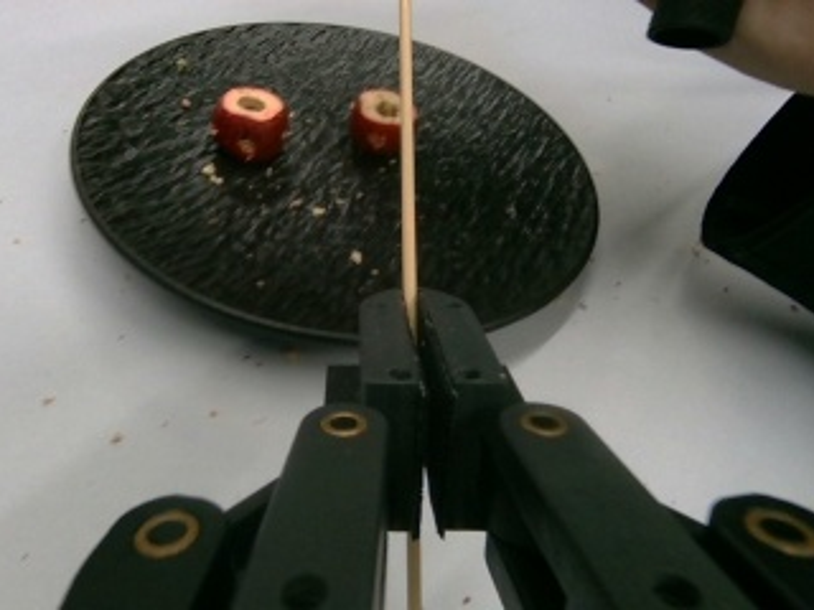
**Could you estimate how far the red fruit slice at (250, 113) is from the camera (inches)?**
Approximately 8.5 in

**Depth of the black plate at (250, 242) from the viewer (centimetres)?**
Approximately 19.3 cm

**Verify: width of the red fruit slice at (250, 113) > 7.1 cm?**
No

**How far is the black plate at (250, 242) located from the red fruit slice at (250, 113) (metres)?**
Approximately 0.058 m

